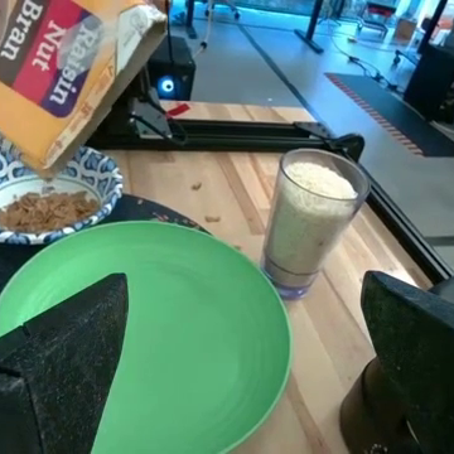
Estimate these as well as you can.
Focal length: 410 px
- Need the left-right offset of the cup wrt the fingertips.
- Taken left-right from the claw, the cup is located 7.4 centimeters to the right.
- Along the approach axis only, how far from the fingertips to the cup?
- The remaining forward travel before the fingers are even with the cup is 25.2 centimeters.
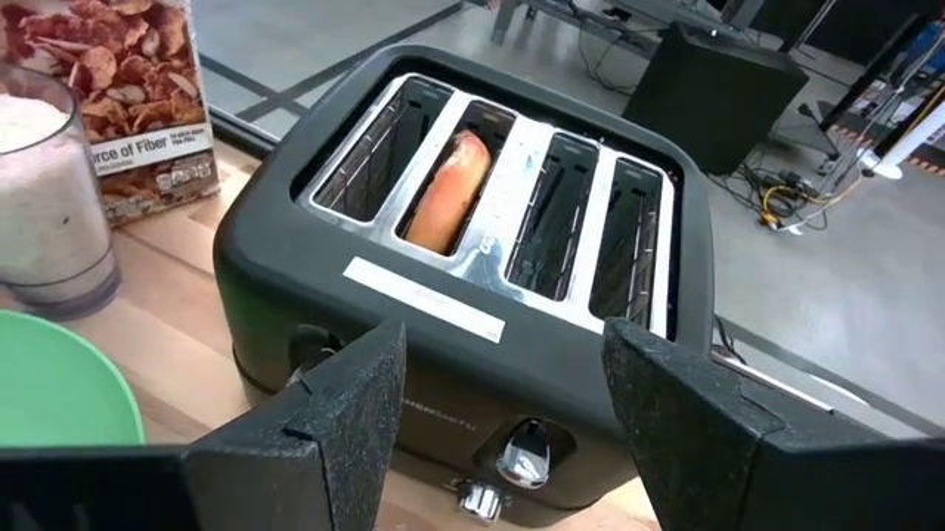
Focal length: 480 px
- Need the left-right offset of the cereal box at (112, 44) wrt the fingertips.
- Taken left-right from the claw, the cereal box is located 25.5 centimeters to the left.
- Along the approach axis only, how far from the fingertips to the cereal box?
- The remaining forward travel before the fingers are even with the cereal box is 25.4 centimeters.
